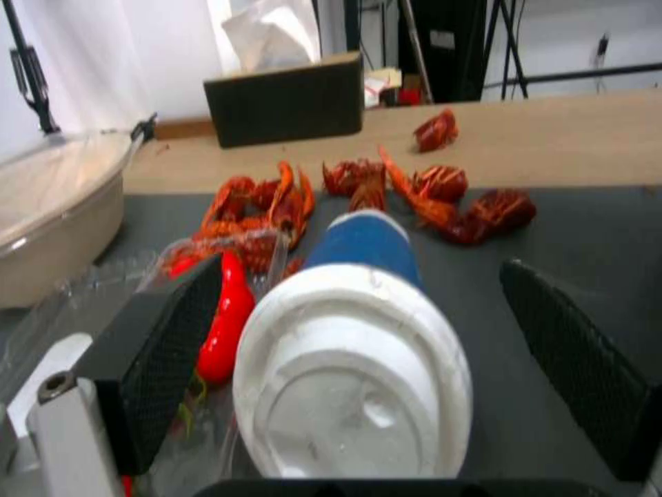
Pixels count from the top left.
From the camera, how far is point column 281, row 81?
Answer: about 18.5in
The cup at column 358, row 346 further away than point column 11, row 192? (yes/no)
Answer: no
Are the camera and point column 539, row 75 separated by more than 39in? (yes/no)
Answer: yes
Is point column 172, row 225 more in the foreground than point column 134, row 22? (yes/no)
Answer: yes
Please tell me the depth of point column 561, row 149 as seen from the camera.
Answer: about 14.7in
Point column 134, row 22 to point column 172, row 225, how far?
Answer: about 13.8in
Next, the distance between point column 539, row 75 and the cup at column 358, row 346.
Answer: about 105.1in
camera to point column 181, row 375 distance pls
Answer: about 3.6in
